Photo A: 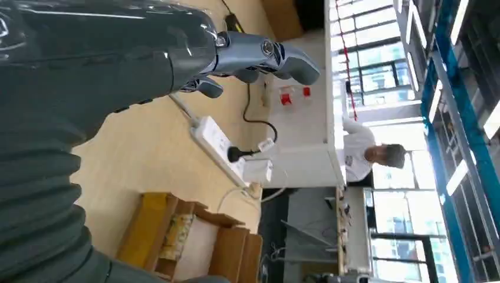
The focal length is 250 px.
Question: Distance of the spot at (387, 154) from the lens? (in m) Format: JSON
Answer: {"answer_m": 1.80}

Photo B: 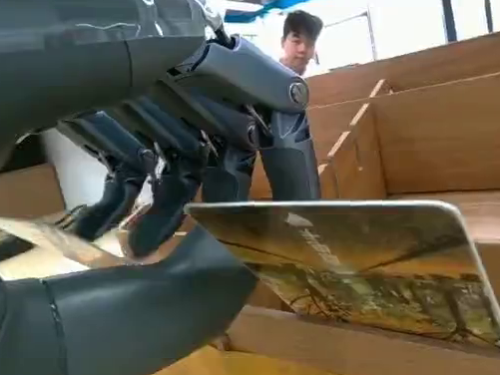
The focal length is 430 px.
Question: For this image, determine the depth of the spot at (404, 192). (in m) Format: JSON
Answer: {"answer_m": 0.22}

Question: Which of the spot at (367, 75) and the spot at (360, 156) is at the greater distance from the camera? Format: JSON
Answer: {"answer": "spot at (367, 75)"}

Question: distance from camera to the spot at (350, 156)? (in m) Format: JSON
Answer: {"answer_m": 0.19}

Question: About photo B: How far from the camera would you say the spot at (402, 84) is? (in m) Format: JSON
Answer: {"answer_m": 0.23}

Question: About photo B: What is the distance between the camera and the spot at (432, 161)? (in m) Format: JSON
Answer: {"answer_m": 0.20}

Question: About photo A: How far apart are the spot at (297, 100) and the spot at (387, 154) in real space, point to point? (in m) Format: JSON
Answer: {"answer_m": 1.33}

